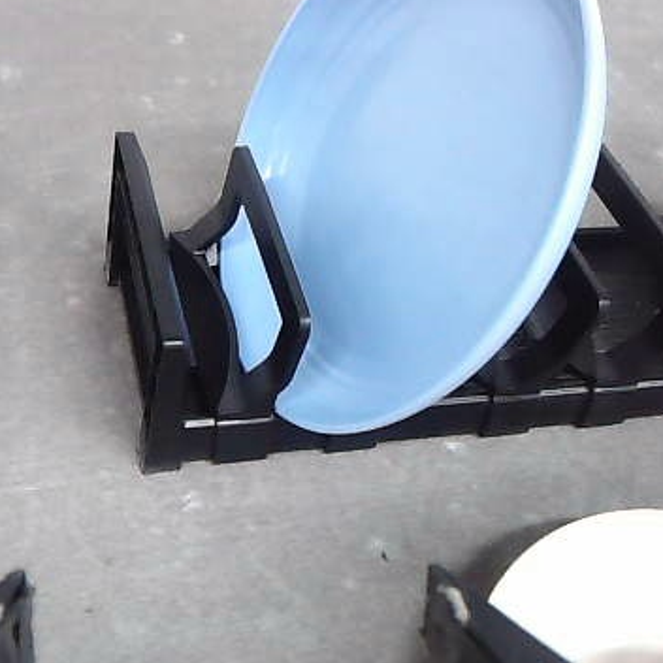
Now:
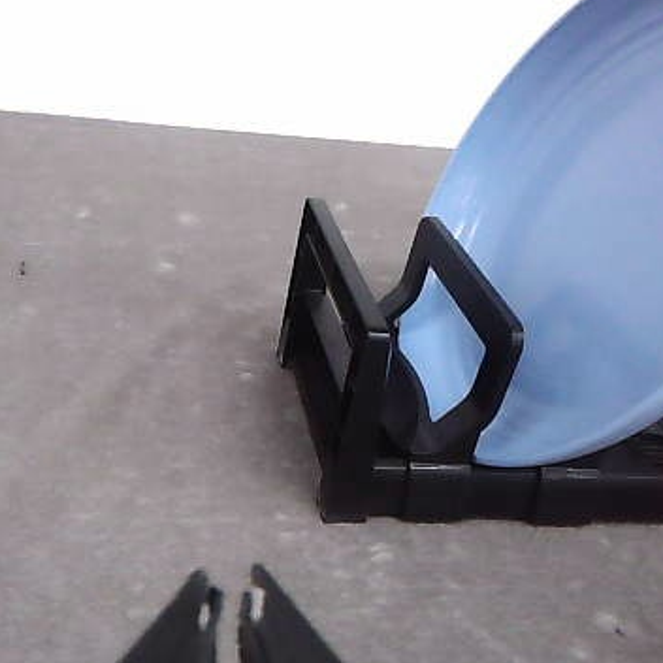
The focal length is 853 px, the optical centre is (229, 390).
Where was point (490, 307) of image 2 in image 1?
[284, 281]
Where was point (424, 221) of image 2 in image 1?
[237, 152]
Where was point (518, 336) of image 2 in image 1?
[306, 321]
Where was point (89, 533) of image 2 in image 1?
out of view
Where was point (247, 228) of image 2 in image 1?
[75, 84]
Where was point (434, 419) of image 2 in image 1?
[242, 367]
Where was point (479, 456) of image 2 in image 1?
[279, 410]
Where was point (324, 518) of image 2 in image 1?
[144, 470]
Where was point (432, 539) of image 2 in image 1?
[239, 480]
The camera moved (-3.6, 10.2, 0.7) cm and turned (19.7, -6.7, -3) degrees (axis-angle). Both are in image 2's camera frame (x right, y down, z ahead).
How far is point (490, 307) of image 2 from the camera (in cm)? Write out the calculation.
Match in image 1: (284, 281)
Lens distortion: small
With the camera's turn undone = (284, 281) rotated by (-19.7, 6.7, 3) degrees = (386, 585)
Shift in y = 585 - 307 = 278 px
Pixels from centre = 585 - 390 = 195 px
Depth = (focal length × move down - pixels from centre × move ahead) / shift = (853 × 10.2 - 195 × 0.7) / 278 = (8700.6 - 136.5) / 278 = 8564.1 / 278 = 30.8 cm
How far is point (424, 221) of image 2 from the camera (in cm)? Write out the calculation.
Match in image 1: (237, 152)
Lens distortion: small
With the camera's turn undone = (237, 152) rotated by (-19.7, 6.7, 3) degrees = (341, 454)
Shift in y = 454 - 221 = 233 px
Pixels from centre = 454 - 390 = 64 px
Depth = (focal length × move down - pixels from centre × move ahead) / shift = (853 × 10.2 - 64 × 0.7) / 233 = (8700.6 - 44.8) / 233 = 8655.8 / 233 = 37.1 cm
